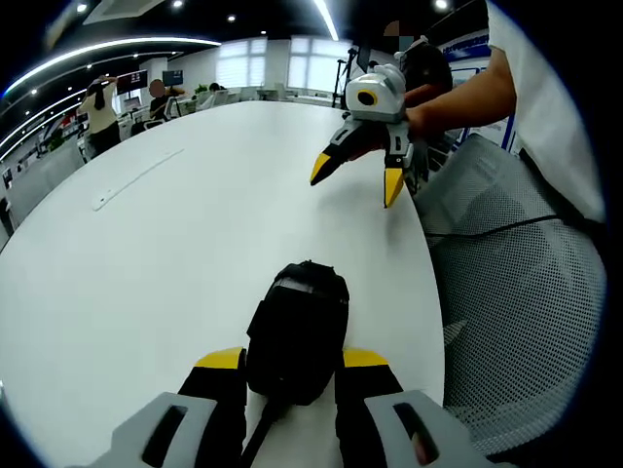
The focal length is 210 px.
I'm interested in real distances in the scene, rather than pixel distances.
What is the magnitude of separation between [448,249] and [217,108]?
1515 millimetres

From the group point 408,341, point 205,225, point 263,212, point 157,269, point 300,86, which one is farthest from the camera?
point 300,86

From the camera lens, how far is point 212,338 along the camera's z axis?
0.151 metres

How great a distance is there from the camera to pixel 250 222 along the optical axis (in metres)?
0.262

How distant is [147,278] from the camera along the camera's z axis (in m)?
0.180

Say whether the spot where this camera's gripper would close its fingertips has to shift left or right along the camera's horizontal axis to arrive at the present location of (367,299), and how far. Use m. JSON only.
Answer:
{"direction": "right", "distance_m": 0.063}

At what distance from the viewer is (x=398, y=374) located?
0.141 meters

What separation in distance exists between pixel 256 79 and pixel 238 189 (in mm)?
5626

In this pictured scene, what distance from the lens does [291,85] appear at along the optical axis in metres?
4.037

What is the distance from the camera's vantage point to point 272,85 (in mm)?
4038

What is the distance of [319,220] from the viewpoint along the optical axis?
0.280 metres

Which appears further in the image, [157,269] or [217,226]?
[217,226]

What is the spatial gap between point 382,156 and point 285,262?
0.513 metres

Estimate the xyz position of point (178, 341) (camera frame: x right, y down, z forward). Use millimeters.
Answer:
(-107, 83, 142)

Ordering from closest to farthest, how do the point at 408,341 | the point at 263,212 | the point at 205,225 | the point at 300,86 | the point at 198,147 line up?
the point at 408,341 → the point at 205,225 → the point at 263,212 → the point at 198,147 → the point at 300,86

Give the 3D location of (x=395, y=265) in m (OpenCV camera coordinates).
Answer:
(0.116, 0.024, 0.234)

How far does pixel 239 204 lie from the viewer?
29.0 cm

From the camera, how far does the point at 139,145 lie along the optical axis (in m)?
0.533

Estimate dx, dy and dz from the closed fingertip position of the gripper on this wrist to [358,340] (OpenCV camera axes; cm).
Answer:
(4.7, 2.5, 4.9)

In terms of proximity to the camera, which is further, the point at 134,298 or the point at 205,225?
the point at 205,225

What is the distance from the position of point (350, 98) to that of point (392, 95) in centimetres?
5.9

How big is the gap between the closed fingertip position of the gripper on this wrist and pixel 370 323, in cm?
8.9

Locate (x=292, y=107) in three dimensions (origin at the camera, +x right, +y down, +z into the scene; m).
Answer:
(-0.063, -0.940, 1.170)

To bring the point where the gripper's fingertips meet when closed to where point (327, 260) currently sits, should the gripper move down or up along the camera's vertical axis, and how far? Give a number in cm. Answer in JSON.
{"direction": "up", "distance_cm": 4.2}

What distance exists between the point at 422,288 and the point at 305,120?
0.889m

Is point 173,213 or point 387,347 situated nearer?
point 387,347

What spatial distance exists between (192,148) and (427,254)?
60.0 centimetres
